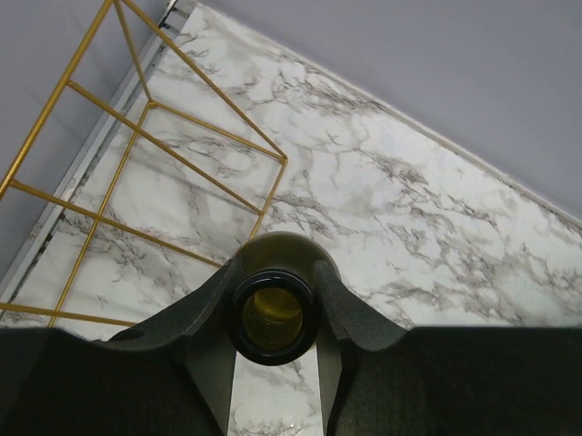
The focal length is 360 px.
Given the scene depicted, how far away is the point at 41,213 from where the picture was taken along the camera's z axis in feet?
1.47

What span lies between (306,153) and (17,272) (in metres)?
0.40

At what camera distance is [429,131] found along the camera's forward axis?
58.4 cm

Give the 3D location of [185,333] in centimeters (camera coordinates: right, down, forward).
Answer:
(-2.2, 2.3, 7.4)

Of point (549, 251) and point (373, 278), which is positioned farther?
point (549, 251)

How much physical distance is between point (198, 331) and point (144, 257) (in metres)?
0.41

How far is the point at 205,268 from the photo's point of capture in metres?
0.47

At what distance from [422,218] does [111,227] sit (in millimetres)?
449

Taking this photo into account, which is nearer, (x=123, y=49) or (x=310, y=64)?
(x=123, y=49)

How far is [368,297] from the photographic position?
52.4 cm

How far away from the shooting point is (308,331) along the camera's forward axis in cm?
12.0

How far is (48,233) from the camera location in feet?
1.49

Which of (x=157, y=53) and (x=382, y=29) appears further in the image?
(x=157, y=53)

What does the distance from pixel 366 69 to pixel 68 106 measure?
0.40 metres

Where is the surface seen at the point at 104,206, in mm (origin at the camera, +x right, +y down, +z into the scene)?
(-241, -20, 449)

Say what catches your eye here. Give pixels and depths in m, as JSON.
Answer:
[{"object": "wine rack", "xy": [285, 160], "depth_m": 0.513}]

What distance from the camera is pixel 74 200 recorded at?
1.503 feet

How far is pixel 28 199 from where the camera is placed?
41.3 centimetres
